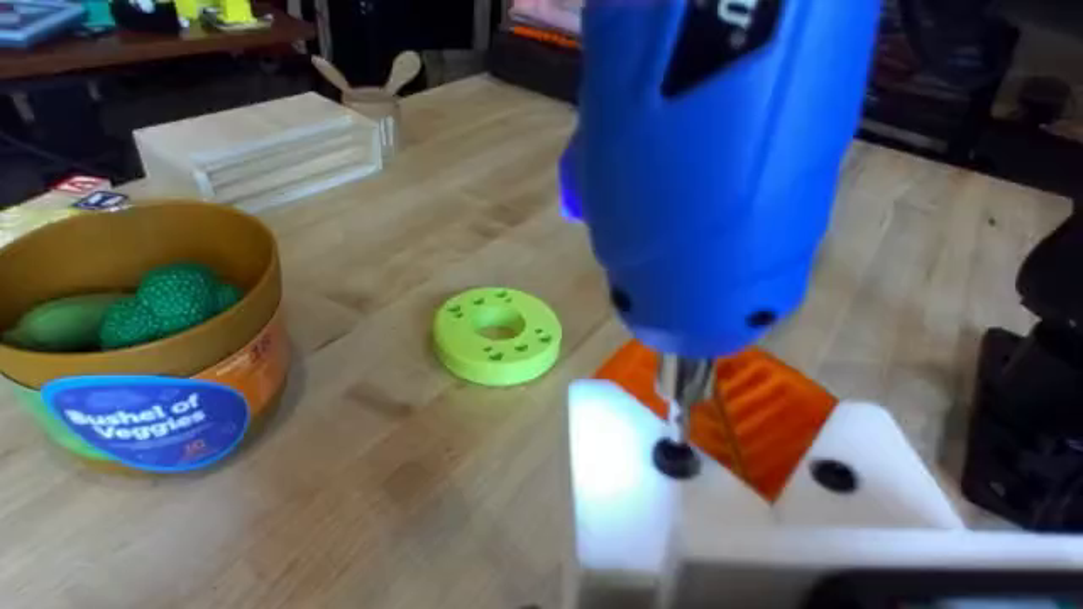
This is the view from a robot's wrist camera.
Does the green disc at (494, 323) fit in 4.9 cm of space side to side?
no
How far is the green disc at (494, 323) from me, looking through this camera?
434 mm
